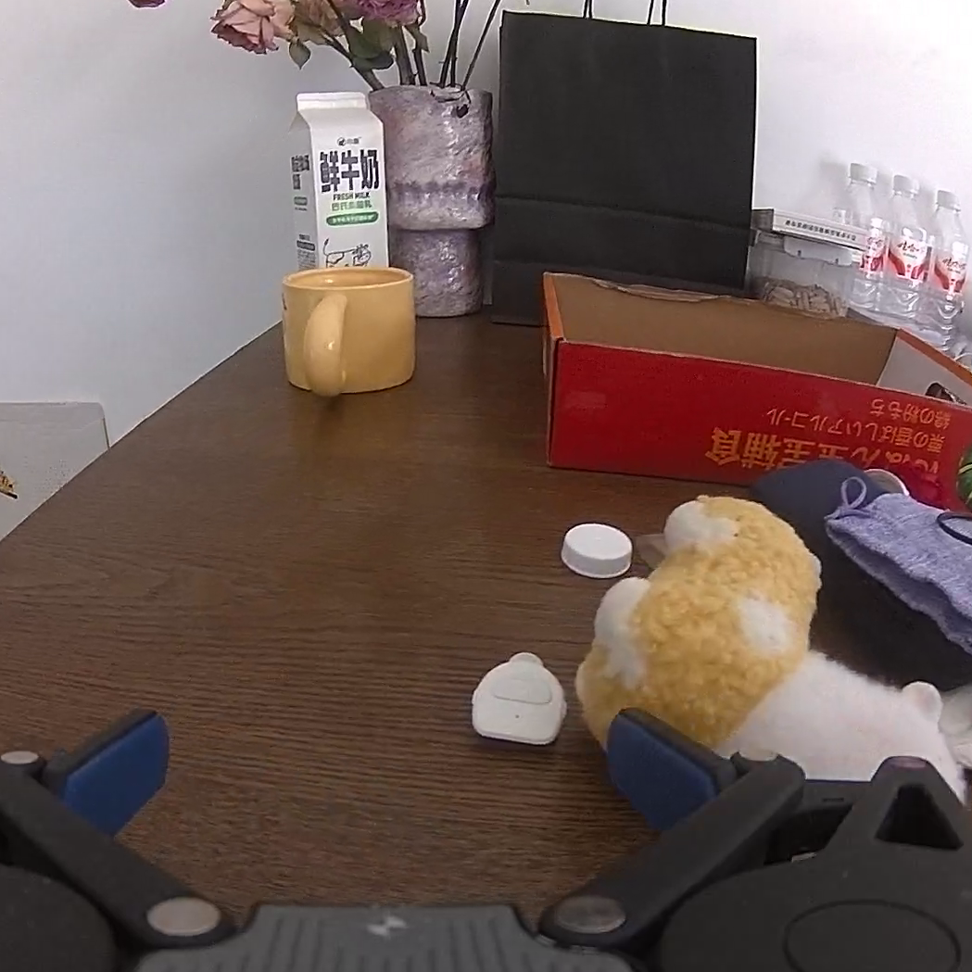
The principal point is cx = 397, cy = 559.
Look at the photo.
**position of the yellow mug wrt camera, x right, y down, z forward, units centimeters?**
(-2.7, -14.8, 44.3)

